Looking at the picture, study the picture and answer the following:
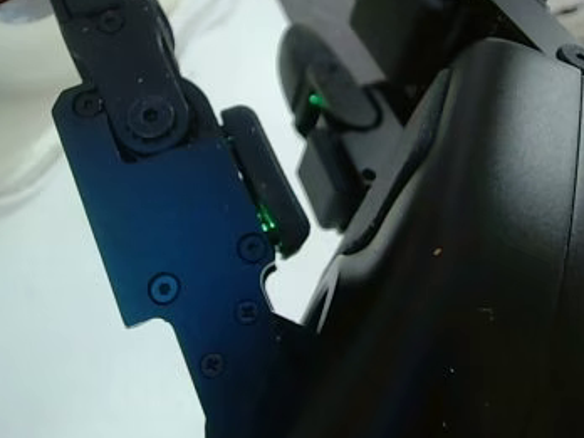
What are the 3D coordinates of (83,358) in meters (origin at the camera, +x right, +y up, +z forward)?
(-0.111, -0.073, 0.287)

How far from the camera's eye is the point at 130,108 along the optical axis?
75 mm

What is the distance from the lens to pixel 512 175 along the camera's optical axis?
0.061 meters

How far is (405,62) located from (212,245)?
54 millimetres

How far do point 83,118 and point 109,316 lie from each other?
0.250 metres

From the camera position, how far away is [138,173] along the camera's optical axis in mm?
74

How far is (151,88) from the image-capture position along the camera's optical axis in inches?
3.01

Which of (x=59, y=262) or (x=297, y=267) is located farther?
(x=297, y=267)

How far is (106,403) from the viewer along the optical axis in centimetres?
29.1

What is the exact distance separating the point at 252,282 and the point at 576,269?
0.136 ft

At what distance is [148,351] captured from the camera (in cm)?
31.9

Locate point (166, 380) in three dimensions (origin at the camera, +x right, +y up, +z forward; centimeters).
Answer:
(-7.5, -9.6, 32.4)

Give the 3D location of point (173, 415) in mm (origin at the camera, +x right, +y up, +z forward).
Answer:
(-70, -116, 322)

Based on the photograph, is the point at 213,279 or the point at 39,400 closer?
the point at 213,279

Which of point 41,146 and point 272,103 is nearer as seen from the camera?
point 41,146

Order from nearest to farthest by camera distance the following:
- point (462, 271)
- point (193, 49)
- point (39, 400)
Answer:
point (462, 271) → point (39, 400) → point (193, 49)

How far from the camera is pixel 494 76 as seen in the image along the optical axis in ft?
0.221

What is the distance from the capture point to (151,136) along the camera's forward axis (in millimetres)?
74

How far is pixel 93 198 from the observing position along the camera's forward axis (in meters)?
0.073

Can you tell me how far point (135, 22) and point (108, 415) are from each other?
0.858 ft

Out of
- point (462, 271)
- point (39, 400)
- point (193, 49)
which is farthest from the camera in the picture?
point (193, 49)

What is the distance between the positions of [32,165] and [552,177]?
0.287 m

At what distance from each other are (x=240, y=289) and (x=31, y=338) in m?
0.237
